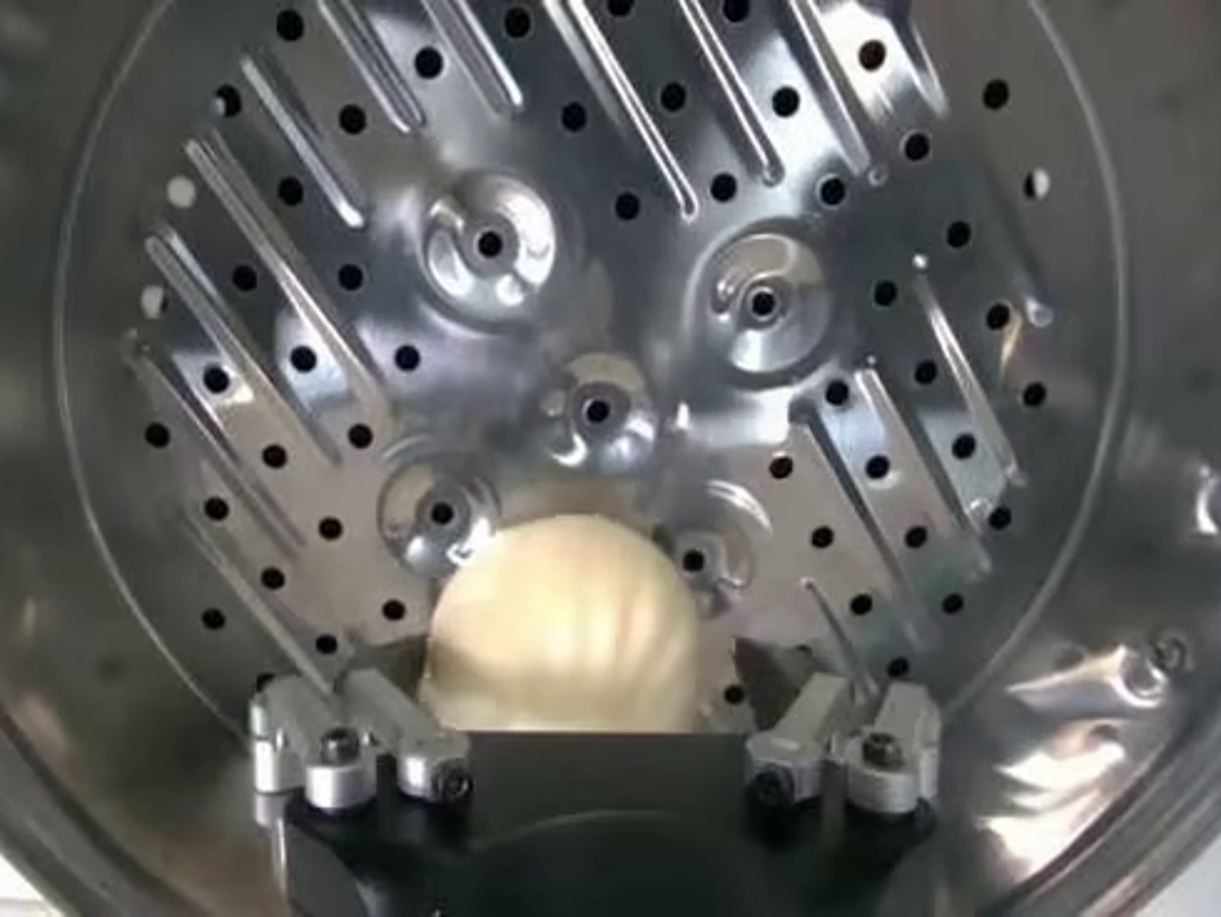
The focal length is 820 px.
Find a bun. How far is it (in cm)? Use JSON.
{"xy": [561, 624], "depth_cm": 20.0}
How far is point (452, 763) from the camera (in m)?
0.148
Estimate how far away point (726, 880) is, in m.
0.127
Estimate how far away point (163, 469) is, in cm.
22.2
